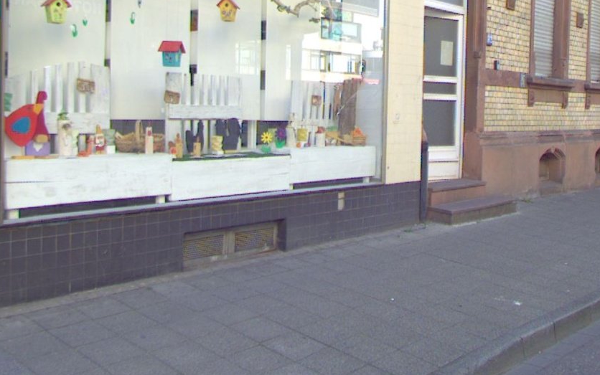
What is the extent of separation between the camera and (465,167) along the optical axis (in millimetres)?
9354

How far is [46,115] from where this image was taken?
5.15m

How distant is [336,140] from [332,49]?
4.31ft

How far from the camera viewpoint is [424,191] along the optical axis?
7935 millimetres

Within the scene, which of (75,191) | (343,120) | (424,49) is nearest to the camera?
(75,191)

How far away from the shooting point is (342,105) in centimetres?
741

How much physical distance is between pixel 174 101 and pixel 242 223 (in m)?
1.15

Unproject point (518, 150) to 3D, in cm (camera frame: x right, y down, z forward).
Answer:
(306, -50, 989)

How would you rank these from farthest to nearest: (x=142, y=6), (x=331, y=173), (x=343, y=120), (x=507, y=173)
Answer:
(x=507, y=173), (x=343, y=120), (x=331, y=173), (x=142, y=6)

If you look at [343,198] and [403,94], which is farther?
[403,94]

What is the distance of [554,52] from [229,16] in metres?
6.90

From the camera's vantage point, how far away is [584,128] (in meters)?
11.7

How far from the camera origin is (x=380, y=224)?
739 centimetres

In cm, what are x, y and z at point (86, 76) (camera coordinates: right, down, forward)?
(-169, -85, 560)

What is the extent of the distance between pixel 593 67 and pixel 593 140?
1.22 m

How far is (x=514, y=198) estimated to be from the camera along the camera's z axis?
9.03 m

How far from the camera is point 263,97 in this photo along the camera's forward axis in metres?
7.08

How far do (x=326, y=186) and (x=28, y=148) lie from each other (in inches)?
110

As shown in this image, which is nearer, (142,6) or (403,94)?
(142,6)

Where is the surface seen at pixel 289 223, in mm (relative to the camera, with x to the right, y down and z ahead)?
(-90, 300, 6389)

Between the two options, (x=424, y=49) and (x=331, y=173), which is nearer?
(x=331, y=173)

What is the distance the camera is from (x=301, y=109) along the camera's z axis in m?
7.40

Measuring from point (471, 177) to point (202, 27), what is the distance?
4259mm
